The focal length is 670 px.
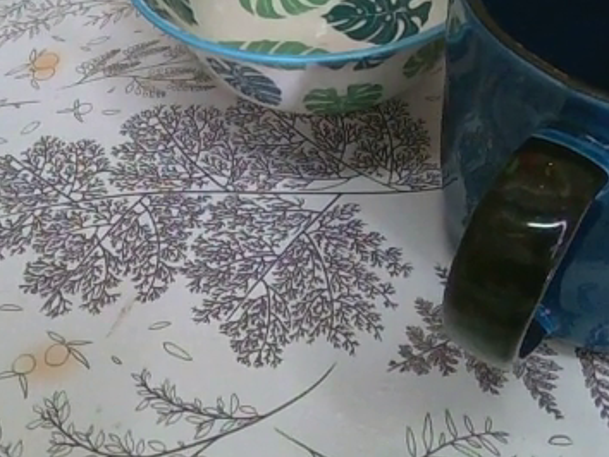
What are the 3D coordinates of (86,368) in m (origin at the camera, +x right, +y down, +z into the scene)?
(-0.058, 0.037, 0.180)

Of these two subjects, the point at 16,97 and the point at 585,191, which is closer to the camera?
the point at 585,191

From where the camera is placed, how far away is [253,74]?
0.595ft

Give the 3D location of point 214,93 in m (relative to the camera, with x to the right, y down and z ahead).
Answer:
(-0.033, -0.049, 0.239)

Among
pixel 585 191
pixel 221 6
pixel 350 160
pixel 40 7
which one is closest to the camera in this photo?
pixel 585 191

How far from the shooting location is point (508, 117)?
0.412ft

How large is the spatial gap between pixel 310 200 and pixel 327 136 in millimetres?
27

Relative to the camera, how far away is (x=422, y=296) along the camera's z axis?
0.607 ft

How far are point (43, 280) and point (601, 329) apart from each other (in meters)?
0.150

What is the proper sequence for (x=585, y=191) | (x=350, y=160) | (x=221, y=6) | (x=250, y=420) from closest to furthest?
1. (x=585, y=191)
2. (x=250, y=420)
3. (x=350, y=160)
4. (x=221, y=6)

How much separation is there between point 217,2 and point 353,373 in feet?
0.464

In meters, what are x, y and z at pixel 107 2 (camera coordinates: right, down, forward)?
(-0.086, -0.098, 0.279)

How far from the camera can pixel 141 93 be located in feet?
0.793

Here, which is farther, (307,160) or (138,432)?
(307,160)

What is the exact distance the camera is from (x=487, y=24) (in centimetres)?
12.0

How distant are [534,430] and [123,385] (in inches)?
3.98

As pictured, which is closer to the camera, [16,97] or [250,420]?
[250,420]

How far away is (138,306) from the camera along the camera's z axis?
190 mm

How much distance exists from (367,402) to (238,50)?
94 millimetres

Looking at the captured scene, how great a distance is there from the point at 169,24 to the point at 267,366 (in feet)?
0.313

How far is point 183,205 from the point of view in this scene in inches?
8.27

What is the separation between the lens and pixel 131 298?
0.628 ft

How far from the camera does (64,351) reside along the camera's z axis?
0.183 m
